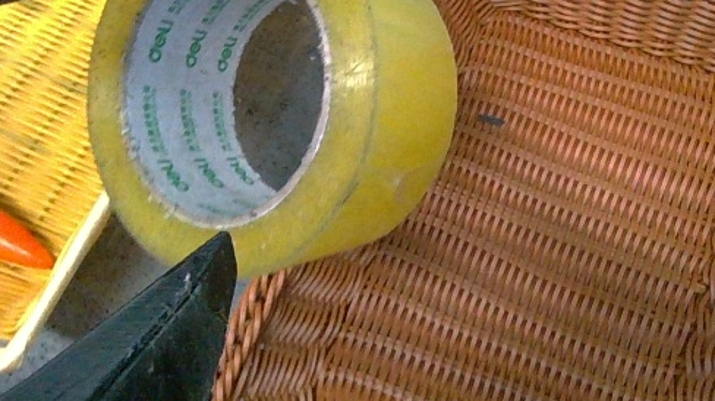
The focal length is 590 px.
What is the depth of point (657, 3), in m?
0.357
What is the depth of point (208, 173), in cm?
19.5
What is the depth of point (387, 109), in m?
0.149
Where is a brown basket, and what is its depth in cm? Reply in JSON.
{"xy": [660, 101], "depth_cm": 35.8}
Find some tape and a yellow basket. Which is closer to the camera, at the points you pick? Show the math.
Tape: at (217, 101), depth: about 21.4 cm
Yellow basket: at (18, 54), depth: about 41.1 cm
Depths: 21.4 < 41.1
Answer: tape
